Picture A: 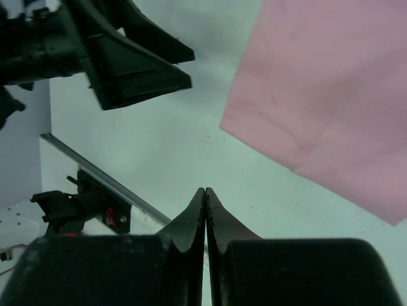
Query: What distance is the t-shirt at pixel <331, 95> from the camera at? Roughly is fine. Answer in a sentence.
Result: The camera is separated from the t-shirt at pixel <331, 95> by 10 inches.
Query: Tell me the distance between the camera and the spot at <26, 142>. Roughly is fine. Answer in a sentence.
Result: The scene depth at the spot at <26, 142> is 27 inches.
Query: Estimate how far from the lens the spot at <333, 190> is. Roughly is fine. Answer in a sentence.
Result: Along the camera's viewing axis, the spot at <333, 190> is 12 inches out.
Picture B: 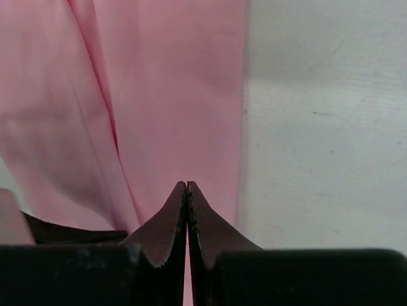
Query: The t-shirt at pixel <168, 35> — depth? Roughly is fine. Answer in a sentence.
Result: Looking through the camera, the t-shirt at pixel <168, 35> is about 8 inches away.
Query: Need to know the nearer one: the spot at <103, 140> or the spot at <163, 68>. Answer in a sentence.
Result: Looking at the spot at <103, 140> and the spot at <163, 68>, the camera sits closer to the spot at <163, 68>.
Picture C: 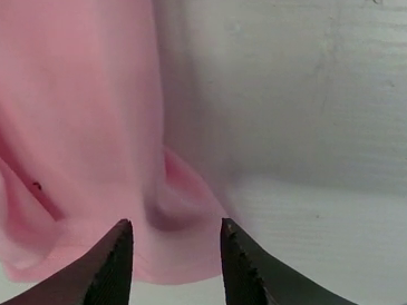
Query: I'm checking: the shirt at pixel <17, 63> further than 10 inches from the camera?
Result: No
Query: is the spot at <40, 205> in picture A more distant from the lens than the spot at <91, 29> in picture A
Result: Yes
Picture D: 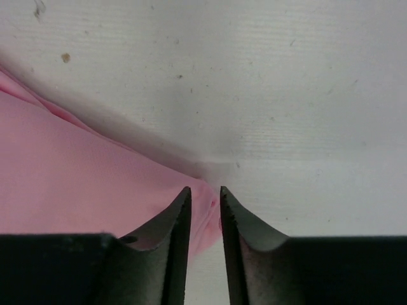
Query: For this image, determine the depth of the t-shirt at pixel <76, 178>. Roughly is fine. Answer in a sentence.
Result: The range from the camera to the t-shirt at pixel <76, 178> is 7 inches.
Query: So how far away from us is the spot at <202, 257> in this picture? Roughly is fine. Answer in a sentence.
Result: In this image, the depth of the spot at <202, 257> is roughly 9 inches.
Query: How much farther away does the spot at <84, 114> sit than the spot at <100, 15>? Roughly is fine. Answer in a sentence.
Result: The spot at <84, 114> is more remote from the camera than the spot at <100, 15> by 1 inch.
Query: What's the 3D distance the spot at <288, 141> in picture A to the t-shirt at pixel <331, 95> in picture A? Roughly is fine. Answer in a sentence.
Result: Between the spot at <288, 141> in picture A and the t-shirt at pixel <331, 95> in picture A, the distance is 3 inches.
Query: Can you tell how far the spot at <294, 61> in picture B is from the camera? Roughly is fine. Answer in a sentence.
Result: Along the camera's viewing axis, the spot at <294, 61> in picture B is 8 inches out.
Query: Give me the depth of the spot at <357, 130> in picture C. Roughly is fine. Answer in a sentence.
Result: The photo places the spot at <357, 130> in picture C at a depth of 6 inches.
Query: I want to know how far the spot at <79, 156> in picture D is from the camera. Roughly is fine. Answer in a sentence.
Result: The estimated depth of the spot at <79, 156> in picture D from the camera is 6 inches.
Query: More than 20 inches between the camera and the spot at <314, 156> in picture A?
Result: No
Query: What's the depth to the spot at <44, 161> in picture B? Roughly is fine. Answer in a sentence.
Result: The scene depth at the spot at <44, 161> in picture B is 11 inches.
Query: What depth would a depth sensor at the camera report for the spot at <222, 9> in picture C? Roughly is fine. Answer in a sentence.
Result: The photo places the spot at <222, 9> in picture C at a depth of 5 inches.
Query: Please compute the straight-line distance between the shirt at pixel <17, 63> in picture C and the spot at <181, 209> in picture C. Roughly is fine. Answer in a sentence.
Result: The straight-line distance between the shirt at pixel <17, 63> in picture C and the spot at <181, 209> in picture C is 3 inches.
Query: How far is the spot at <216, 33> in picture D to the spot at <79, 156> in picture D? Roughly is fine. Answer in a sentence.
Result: The spot at <79, 156> in picture D lies at a distance from the spot at <216, 33> in picture D of about 5 inches.
